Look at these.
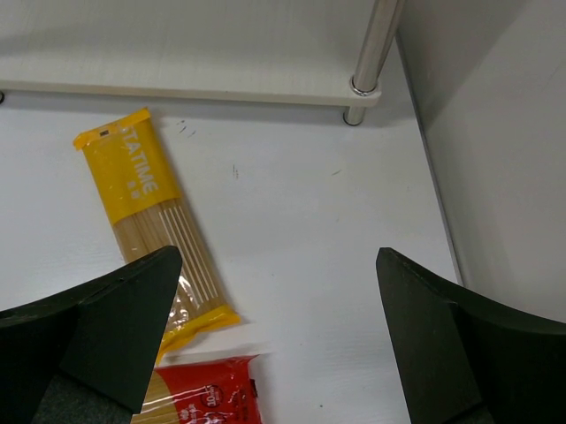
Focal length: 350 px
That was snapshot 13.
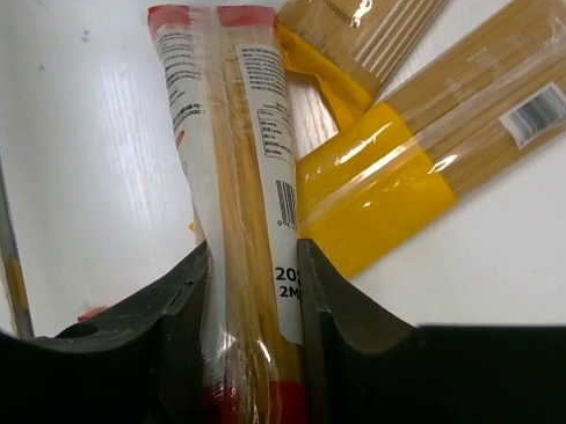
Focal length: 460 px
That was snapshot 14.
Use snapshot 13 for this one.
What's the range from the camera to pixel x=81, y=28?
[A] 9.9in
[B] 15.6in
[B] 15.6in
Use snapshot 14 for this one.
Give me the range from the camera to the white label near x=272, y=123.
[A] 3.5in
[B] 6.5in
[B] 6.5in
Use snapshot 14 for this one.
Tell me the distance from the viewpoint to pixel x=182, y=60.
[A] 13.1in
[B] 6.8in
[B] 6.8in
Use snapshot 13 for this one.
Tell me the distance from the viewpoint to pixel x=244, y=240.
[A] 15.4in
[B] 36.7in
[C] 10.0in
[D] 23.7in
[A] 15.4in
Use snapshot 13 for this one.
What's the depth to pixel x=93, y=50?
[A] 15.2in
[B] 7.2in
[A] 15.2in
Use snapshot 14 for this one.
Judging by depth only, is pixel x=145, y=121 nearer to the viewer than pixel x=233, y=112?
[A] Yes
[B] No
[B] No
